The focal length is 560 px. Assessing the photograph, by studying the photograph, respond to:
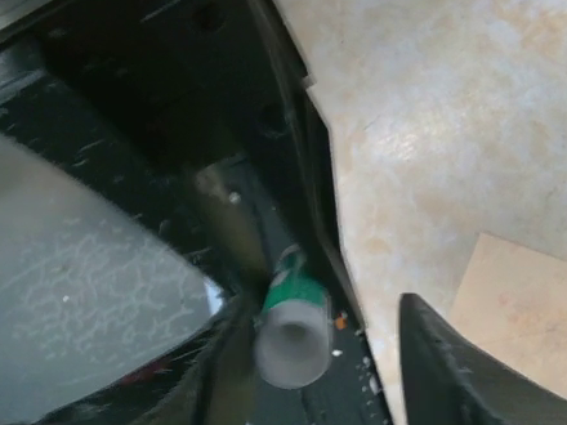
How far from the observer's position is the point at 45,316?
1.977ft

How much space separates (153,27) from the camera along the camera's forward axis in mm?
120

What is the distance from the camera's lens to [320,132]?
20.1 cm

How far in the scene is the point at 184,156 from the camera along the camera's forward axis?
176mm

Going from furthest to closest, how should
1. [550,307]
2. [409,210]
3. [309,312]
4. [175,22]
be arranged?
[409,210]
[550,307]
[309,312]
[175,22]

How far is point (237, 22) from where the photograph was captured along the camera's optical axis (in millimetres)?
124

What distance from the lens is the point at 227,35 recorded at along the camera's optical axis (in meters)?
0.13

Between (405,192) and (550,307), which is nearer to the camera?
(550,307)

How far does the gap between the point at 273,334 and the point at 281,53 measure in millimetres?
77

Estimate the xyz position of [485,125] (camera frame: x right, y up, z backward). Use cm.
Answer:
(15.8, 6.8, -42.4)

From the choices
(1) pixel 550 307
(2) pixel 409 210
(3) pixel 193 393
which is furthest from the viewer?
(2) pixel 409 210

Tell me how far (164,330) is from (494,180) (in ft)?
1.06

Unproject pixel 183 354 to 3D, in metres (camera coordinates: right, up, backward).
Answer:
(-0.018, -0.026, -0.103)

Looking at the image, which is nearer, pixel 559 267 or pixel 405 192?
pixel 559 267

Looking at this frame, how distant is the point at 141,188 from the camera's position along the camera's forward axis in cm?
15.2

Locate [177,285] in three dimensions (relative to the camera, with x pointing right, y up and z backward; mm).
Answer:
(-97, -68, -530)

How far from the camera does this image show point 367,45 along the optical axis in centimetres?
49.2

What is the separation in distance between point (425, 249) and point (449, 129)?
9.8cm

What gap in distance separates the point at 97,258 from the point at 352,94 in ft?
1.00

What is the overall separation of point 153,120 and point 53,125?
3.4 cm

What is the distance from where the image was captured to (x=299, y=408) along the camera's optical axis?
0.44 m

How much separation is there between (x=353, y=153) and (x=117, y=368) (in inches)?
11.84

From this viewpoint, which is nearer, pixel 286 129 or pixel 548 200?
pixel 286 129
